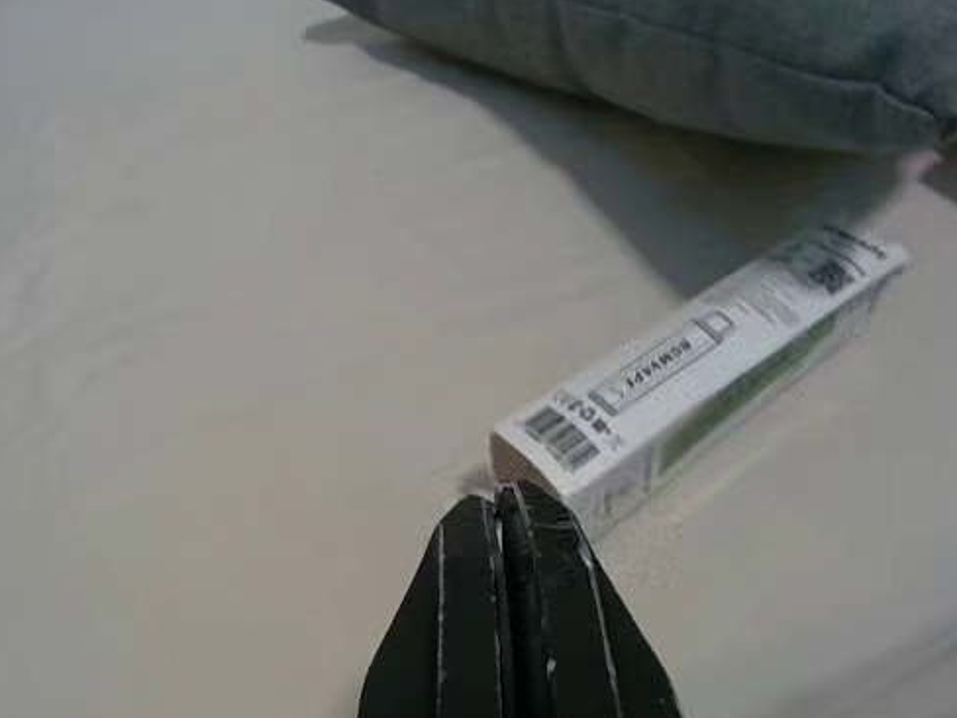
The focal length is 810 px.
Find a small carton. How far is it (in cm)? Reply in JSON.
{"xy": [697, 363], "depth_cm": 23.0}
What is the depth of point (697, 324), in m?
0.238
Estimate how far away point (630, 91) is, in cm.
28.4
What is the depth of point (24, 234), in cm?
38.5
